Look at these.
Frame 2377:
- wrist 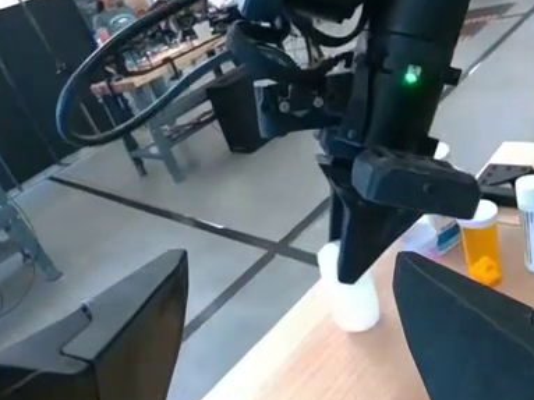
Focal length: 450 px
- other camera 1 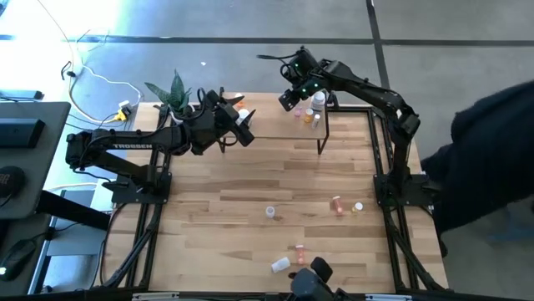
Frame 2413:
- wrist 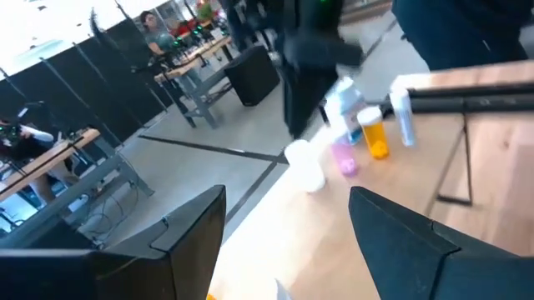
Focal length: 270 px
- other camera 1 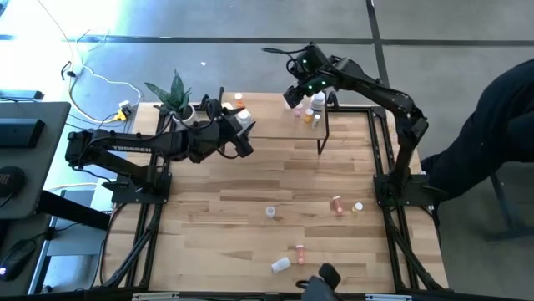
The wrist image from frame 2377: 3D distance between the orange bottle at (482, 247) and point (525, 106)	9.8 ft.
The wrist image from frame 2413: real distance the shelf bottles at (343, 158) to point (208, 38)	11.5 ft.
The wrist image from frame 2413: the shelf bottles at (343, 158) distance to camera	1.2 ft.
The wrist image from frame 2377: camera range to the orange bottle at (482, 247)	1.0 ft.
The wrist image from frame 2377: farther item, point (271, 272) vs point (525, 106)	Point (525, 106).
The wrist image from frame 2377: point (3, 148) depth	12.2 ft.
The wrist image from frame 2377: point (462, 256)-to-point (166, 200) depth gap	9.6 ft.
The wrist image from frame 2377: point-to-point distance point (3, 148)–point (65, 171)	2.9 ft.
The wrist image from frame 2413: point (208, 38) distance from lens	11.2 ft.
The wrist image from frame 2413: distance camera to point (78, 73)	11.5 ft.
